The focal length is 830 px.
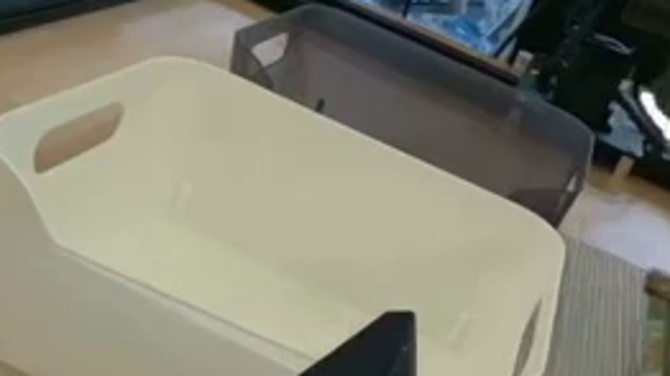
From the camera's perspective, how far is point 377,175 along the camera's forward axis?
376 millimetres

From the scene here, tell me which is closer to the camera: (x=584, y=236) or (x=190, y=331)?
(x=190, y=331)

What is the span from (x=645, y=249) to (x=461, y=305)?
27.0cm

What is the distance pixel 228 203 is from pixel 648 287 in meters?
0.294

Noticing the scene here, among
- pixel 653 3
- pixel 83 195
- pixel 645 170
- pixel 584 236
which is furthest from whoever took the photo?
pixel 645 170

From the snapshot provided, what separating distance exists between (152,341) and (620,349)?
282mm

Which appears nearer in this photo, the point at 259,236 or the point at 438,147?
the point at 259,236

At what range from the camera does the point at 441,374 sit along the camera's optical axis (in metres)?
0.369

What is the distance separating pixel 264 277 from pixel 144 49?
0.270m

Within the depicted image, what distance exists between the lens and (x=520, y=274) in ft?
1.202

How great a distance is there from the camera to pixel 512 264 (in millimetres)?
368

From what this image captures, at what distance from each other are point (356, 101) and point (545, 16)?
462 mm

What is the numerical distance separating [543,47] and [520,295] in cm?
68.7

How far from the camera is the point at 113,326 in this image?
10.95 inches

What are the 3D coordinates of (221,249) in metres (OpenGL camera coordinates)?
(-0.053, -0.030, -0.410)

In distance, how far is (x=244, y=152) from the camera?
1.291 feet

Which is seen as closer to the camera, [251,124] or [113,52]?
[251,124]

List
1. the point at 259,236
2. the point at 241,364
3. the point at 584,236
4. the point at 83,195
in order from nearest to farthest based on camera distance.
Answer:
the point at 241,364 → the point at 83,195 → the point at 259,236 → the point at 584,236

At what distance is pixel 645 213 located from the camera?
26.02 inches

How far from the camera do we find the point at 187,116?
1.263ft

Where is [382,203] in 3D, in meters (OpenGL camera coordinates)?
(0.022, -0.007, -0.380)

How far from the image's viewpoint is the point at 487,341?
0.375 metres

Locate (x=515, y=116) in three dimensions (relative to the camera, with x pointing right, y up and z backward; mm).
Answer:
(134, 53, -602)
